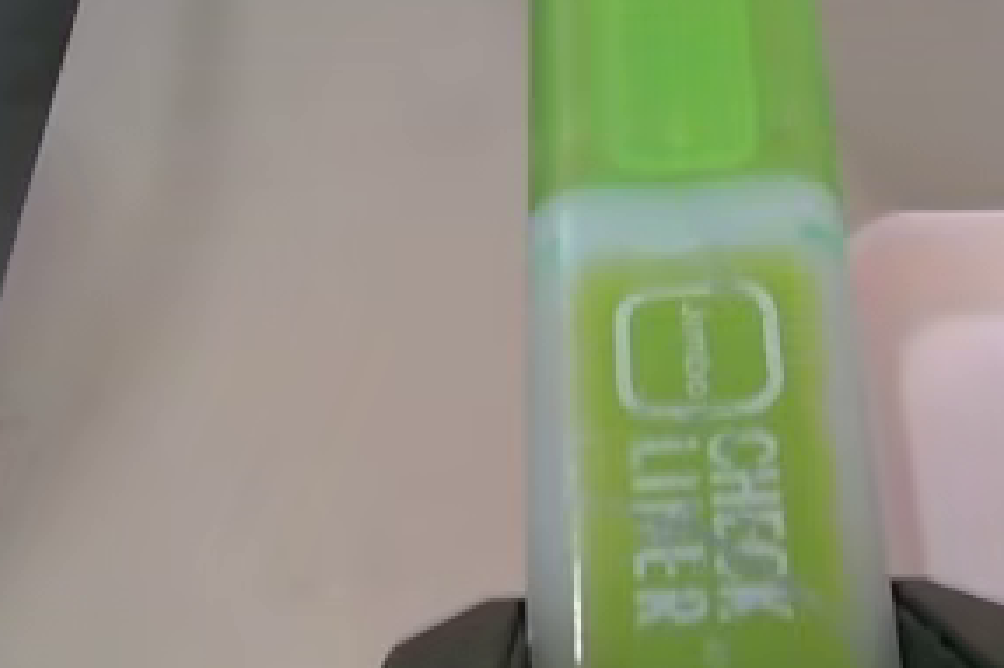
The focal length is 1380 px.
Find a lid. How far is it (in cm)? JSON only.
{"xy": [676, 29], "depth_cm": 11.4}
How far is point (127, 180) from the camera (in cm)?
25.2
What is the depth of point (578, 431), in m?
0.10
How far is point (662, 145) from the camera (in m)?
0.11
